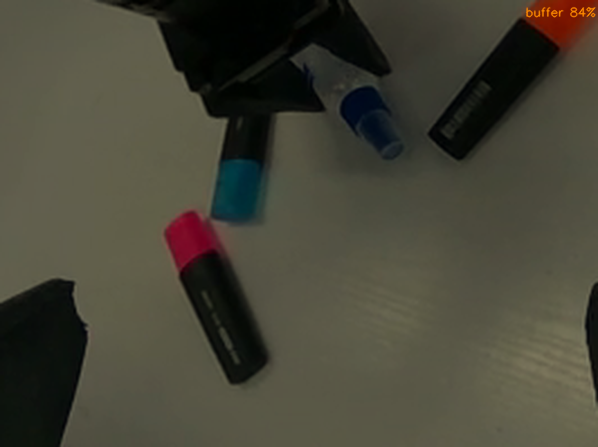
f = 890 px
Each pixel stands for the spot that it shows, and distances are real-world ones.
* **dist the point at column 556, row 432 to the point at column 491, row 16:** 8.3 inches
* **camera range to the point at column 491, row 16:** 17.5 inches
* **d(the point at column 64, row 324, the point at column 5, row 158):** 21.4 inches
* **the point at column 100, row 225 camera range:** 22.5 inches
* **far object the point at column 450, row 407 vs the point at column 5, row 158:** the point at column 5, row 158
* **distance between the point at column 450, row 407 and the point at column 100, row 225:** 10.8 inches
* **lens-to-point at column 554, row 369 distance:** 14.7 inches
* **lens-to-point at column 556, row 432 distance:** 14.4 inches
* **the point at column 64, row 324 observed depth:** 5.7 inches
